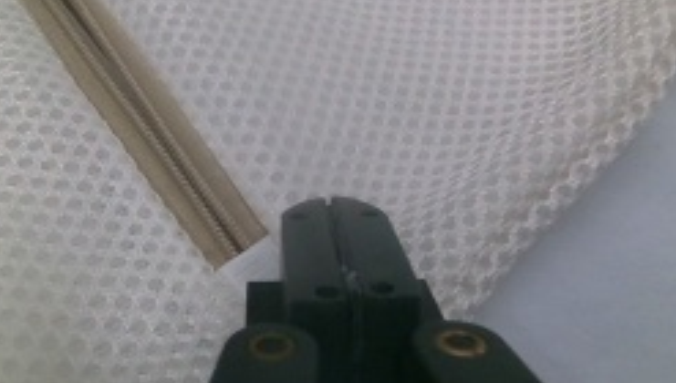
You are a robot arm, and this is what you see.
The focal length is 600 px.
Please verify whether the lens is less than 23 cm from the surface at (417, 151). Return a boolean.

true

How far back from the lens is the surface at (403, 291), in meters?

about 0.073 m

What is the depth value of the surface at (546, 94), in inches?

about 4.9 in

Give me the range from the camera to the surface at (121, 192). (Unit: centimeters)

about 9.6 cm

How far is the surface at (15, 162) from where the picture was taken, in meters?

about 0.094 m

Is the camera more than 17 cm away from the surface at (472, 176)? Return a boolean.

false

